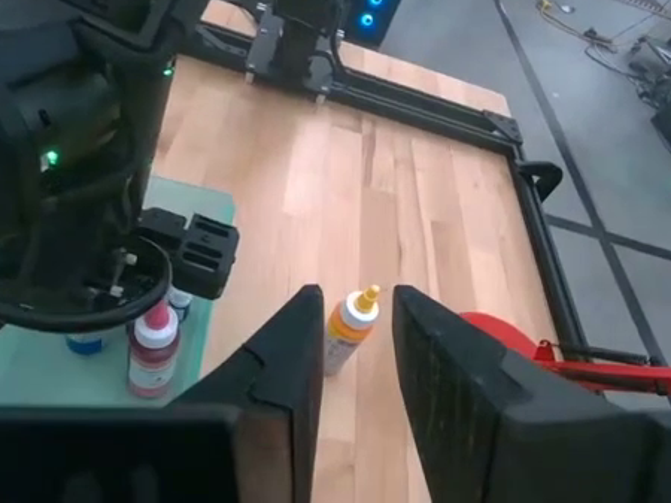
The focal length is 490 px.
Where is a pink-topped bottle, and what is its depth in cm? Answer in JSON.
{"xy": [152, 338], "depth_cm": 31.5}
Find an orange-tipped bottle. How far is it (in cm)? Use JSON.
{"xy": [355, 314], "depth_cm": 37.4}
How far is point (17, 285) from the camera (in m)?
0.212
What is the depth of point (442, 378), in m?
0.074
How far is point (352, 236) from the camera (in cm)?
56.0
